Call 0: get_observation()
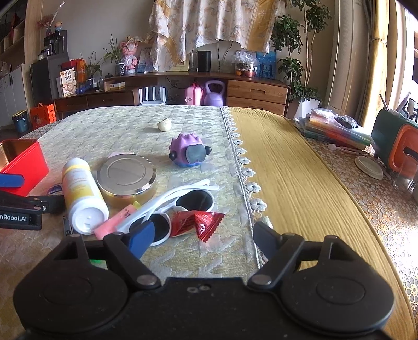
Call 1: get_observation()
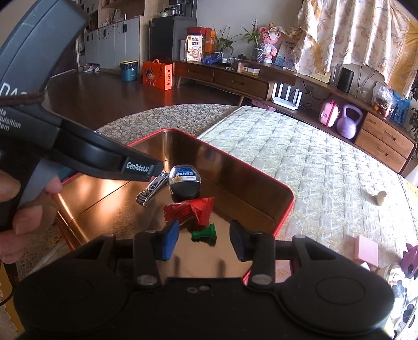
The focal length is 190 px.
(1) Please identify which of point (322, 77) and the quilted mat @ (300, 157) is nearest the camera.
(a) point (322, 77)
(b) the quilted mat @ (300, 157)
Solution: (b)
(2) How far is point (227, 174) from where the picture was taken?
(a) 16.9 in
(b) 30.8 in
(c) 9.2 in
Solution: (c)
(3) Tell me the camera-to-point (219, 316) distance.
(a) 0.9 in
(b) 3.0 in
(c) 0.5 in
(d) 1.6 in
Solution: (d)
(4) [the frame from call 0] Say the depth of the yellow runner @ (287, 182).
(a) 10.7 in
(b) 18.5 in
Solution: (a)
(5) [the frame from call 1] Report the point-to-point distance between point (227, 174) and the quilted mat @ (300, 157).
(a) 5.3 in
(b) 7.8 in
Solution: (b)
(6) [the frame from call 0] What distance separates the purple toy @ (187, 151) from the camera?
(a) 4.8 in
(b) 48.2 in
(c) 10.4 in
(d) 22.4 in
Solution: (c)
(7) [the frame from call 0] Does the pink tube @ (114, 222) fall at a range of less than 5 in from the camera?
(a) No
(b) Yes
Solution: (a)
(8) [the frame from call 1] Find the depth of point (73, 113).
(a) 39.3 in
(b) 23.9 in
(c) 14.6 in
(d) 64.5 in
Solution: (d)
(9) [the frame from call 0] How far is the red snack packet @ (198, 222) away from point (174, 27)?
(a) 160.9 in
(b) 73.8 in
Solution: (b)
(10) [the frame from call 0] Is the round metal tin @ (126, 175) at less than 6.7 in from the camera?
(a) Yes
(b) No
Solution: (b)
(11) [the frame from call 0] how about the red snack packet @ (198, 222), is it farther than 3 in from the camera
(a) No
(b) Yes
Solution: (b)
